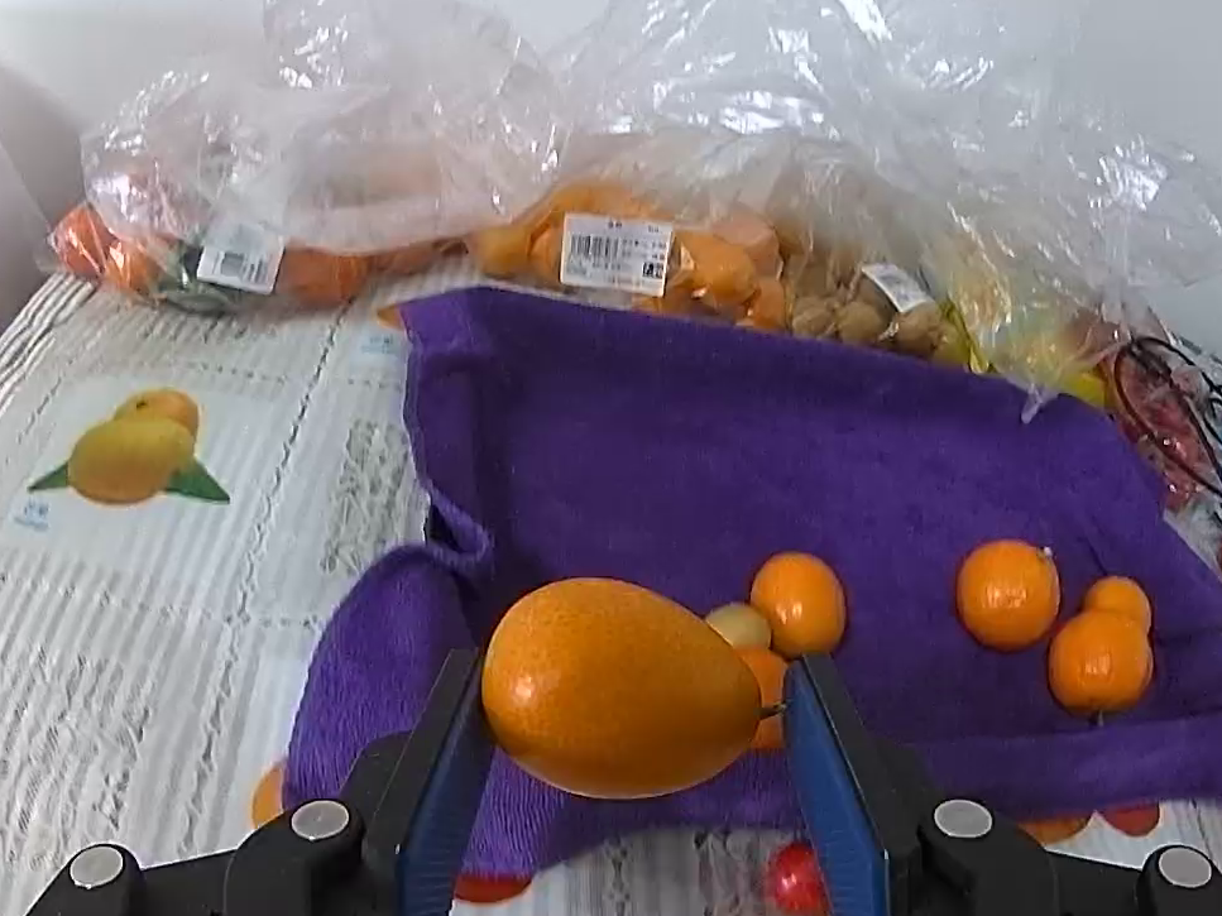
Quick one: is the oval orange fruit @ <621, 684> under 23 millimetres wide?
no

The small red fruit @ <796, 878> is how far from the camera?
190 millimetres

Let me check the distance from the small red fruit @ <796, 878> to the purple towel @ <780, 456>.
190 millimetres

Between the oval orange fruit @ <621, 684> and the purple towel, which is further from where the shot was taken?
the purple towel

